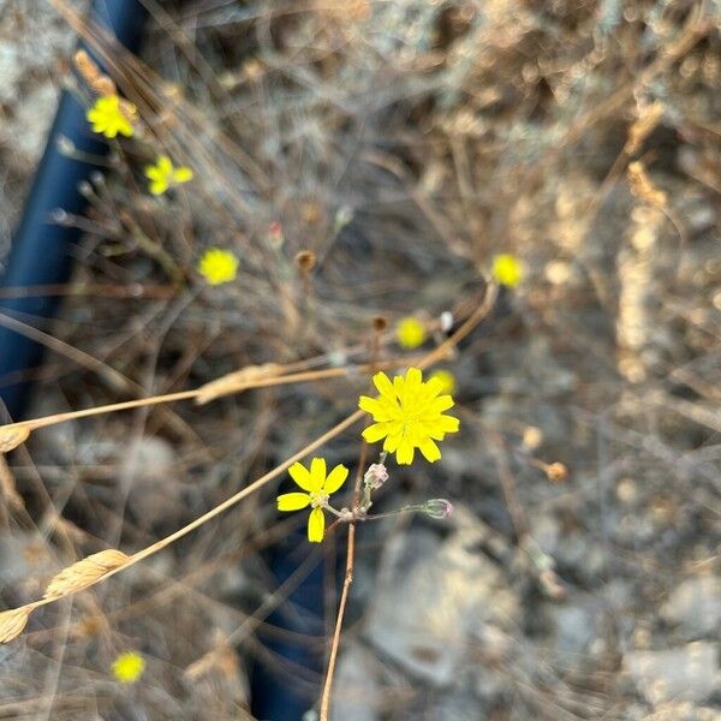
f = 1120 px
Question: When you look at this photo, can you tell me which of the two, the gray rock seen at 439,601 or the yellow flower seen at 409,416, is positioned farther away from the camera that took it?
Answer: the gray rock

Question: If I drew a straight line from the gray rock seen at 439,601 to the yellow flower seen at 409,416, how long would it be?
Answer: 13.1 cm

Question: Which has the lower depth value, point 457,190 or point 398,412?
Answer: point 398,412

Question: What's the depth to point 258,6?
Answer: 30.6 cm

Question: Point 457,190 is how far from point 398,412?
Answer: 13.6 cm

